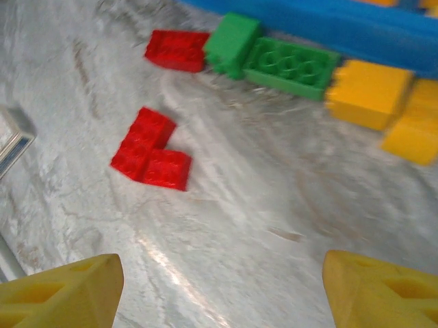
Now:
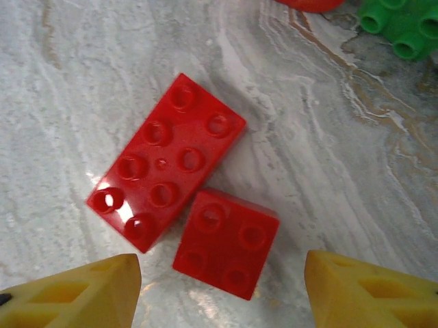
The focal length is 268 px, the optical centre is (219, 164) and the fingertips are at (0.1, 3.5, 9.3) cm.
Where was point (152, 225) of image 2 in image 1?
[134, 166]
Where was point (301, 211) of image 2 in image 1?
[203, 154]
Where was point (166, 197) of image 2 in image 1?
[139, 153]
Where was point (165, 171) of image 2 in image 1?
[139, 142]
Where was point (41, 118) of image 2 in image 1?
[92, 142]
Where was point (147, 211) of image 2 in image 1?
[133, 160]
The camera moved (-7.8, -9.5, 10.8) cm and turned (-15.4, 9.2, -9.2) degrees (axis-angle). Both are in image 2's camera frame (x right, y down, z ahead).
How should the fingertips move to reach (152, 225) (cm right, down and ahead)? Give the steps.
Match in image 1: (134, 166)
Lens distortion: small
Corrected for the turn = (134, 166) rotated by (15.4, -9.2, 9.2) degrees = (86, 71)
Shift in y = 71 - 225 = -154 px
Pixels from centre = 71 - 164 = -93 px
Depth = (focal length * move down - pixels from centre * move ahead) / shift = (268 * (-9.5) - (-93) * 10.8) / (-154) = (-2546 - (-1004.4)) / (-154) = -1541.6 / (-154) = 10.0 cm
Right of the camera = (x - centre x) * depth / focal length = (152 - 219) * 10.0 / 268 = -2.5 cm
Down from the camera = (y - centre y) * depth / focal length = (225 - 164) * 10.0 / 268 = 2.3 cm
Offset = (right, down, depth) - fingertips = (-2.5, 2.3, 10.0) - (0.1, 3.5, 9.3) = (-2.6, -1.2, 0.7) cm
Between the fingers? maybe
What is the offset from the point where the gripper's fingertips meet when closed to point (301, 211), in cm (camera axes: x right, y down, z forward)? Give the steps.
Match in image 1: (203, 154)
Lens distortion: small
Corrected for the turn = (203, 154) rotated by (15.4, -9.2, 9.2) degrees = (165, 72)
Shift in y = 72 - 211 = -139 px
Pixels from centre = 72 - 164 = -92 px
Depth = (focal length * move down - pixels from centre * move ahead) / shift = (268 * (-9.5) - (-92) * 10.8) / (-139) = (-2546 - (-993.6)) / (-139) = -1552.4 / (-139) = 11.2 cm
Right of the camera = (x - centre x) * depth / focal length = (301 - 219) * 11.2 / 268 = 3.4 cm
Down from the camera = (y - centre y) * depth / focal length = (211 - 164) * 11.2 / 268 = 2.0 cm
Offset = (right, down, depth) - fingertips = (3.4, 2.0, 11.2) - (0.1, 3.5, 9.3) = (3.3, -1.5, 1.9) cm
Between the fingers? no
